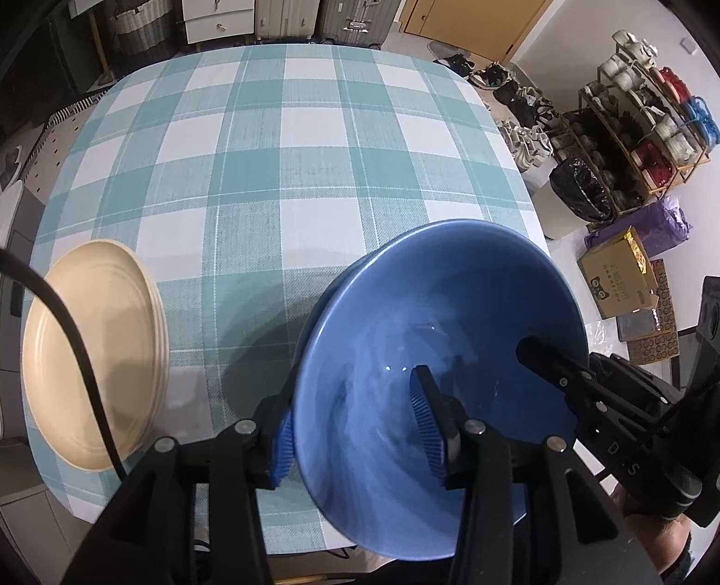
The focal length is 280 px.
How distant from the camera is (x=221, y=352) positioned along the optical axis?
205 mm

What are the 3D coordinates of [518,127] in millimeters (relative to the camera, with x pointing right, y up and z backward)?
(769, 809, -1049)

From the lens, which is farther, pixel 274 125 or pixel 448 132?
pixel 448 132

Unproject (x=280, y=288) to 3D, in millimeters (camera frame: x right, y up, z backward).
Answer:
(-66, 3, -230)

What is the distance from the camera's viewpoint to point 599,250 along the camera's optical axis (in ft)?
2.82

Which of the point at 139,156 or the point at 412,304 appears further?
the point at 139,156

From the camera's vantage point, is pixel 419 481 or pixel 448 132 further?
pixel 448 132

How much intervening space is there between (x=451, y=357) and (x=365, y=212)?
163 mm

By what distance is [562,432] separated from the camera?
123 millimetres

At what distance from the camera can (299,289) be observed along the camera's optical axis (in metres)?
0.23

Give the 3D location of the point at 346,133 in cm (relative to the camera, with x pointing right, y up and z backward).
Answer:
(-1.5, 18.5, -29.3)

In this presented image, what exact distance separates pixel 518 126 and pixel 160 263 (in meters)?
1.65

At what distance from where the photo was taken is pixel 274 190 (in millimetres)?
254

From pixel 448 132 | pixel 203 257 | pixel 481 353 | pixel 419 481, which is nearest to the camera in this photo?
pixel 419 481

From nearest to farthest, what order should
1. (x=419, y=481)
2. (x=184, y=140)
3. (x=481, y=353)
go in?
(x=419, y=481), (x=481, y=353), (x=184, y=140)

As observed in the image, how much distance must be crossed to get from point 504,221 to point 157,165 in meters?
0.41

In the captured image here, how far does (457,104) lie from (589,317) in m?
1.05

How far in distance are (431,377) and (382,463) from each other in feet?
0.23

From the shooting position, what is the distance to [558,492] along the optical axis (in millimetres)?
44

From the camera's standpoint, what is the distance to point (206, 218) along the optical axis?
231 millimetres

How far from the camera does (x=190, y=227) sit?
22.5 centimetres

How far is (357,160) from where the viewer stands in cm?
28.5

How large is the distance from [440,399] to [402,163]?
0.909ft
